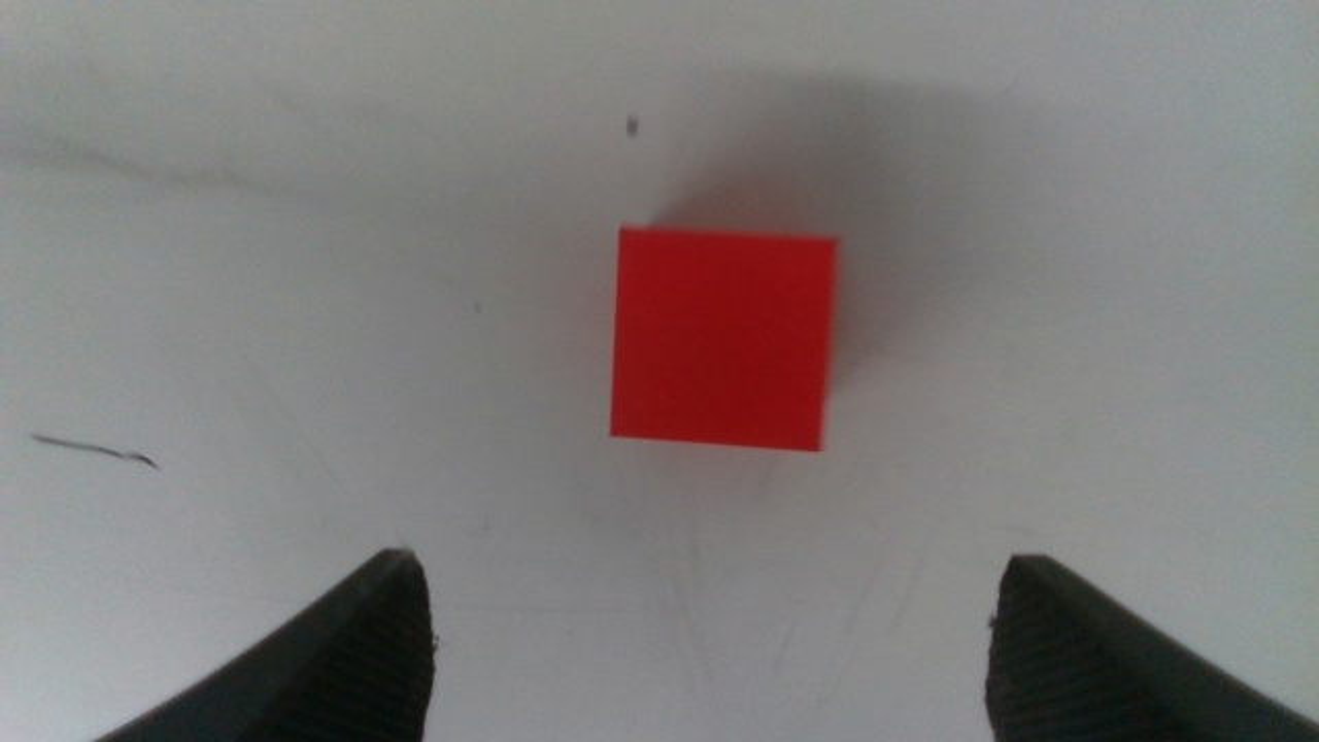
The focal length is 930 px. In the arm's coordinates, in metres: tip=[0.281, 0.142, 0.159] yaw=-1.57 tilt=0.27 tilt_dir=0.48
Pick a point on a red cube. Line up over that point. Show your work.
Red cube: at (726, 295)
Where the gripper would land: (743, 456)
Offset right in the image: about -0.005 m
Offset up in the image: about 0.038 m
Image right, in the arm's axes = (cos(yaw), sin(yaw)) = (cos(-1.57), sin(-1.57)) = (0.001, -1.000)
Image up, in the arm's axes = (-sin(yaw), cos(yaw)) = (1.000, 0.001)
Move = offset right * image right + offset up * image up = -0.005 * (0.001, -1.000) + 0.038 * (1.000, 0.001) = (0.038, 0.005) m
Goal = tip + move = (0.281, 0.142) + (0.038, 0.005) = (0.319, 0.147) m
Length of the move = sqrt(0.038^2 + 0.005^2) = 0.038 m
Lined up to begin with (within 0.02 m)? 0.038 >= 0.02, so no
